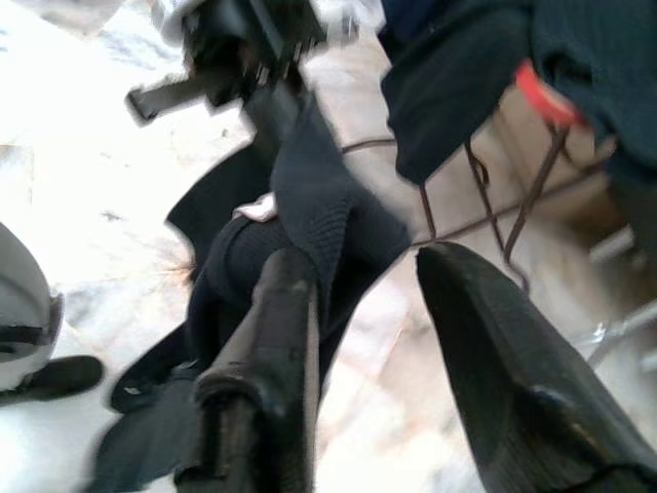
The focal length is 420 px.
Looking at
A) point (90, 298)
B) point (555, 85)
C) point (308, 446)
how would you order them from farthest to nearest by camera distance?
point (90, 298), point (555, 85), point (308, 446)

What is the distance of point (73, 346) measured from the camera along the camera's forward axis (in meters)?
0.79

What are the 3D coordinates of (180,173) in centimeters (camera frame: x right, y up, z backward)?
(-38.5, 17.6, -107.0)

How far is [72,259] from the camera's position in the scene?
34.27 inches

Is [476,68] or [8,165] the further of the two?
[8,165]

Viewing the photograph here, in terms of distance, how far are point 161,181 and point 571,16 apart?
35.77 inches

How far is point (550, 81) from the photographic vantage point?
426mm

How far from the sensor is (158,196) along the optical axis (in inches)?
39.92

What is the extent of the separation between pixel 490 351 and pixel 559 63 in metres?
0.47

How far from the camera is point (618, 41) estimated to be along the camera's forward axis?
440 mm

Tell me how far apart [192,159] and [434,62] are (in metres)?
0.75

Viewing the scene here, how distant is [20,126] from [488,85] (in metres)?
1.04

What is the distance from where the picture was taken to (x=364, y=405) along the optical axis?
2.970ft

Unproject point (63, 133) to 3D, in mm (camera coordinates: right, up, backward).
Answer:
(-651, 264, -1012)

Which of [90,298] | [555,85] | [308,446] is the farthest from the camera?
[90,298]

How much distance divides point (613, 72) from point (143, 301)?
87.2cm

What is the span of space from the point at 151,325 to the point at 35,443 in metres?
0.26

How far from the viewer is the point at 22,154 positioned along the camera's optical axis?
94.5 cm

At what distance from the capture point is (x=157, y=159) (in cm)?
107.2

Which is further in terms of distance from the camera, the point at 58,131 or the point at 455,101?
the point at 58,131

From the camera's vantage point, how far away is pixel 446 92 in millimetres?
518

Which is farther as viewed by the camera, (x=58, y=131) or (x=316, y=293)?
(x=58, y=131)

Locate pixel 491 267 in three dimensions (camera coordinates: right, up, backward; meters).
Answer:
(0.032, -0.005, -0.082)
